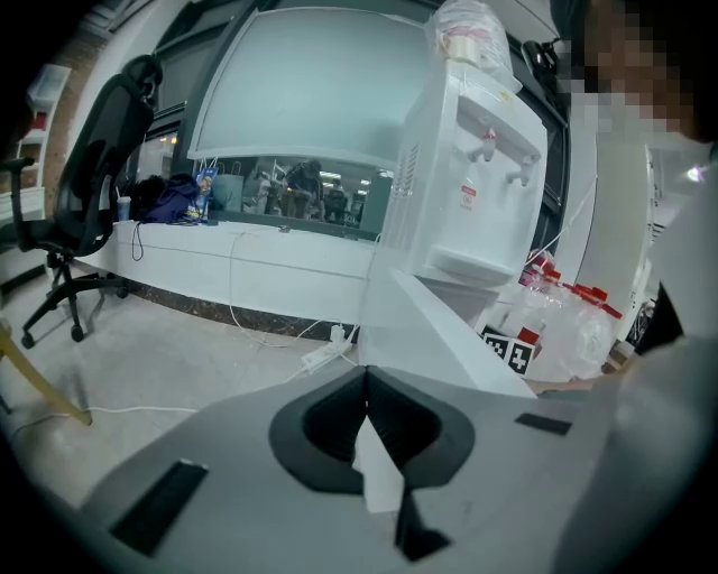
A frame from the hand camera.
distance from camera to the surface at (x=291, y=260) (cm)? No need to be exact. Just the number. 53
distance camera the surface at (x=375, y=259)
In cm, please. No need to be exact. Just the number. 53
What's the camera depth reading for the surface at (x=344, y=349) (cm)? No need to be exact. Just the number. 61
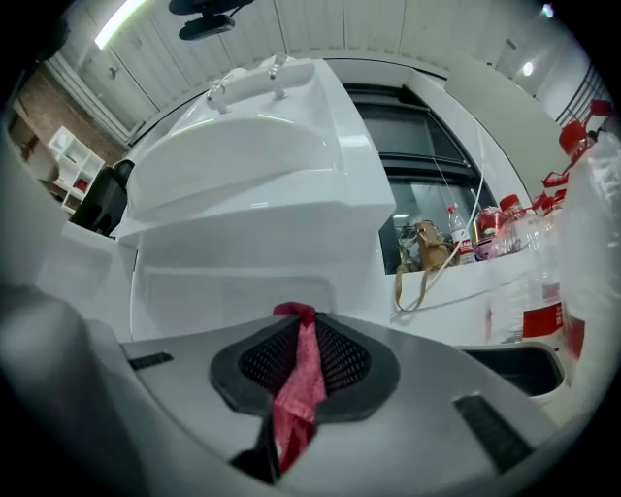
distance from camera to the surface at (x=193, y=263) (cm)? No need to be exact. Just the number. 12
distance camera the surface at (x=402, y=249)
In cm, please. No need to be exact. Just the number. 49
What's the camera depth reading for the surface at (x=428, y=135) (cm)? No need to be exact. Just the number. 100
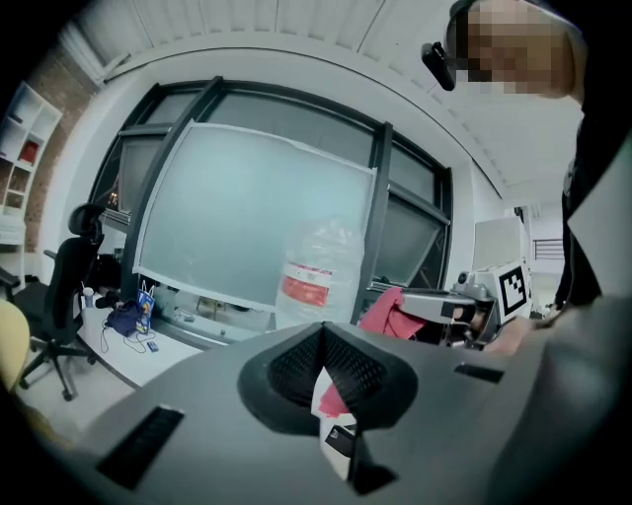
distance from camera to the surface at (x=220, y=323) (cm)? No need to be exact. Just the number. 100
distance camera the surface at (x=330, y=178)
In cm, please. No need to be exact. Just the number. 104
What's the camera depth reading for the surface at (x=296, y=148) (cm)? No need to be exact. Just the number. 97
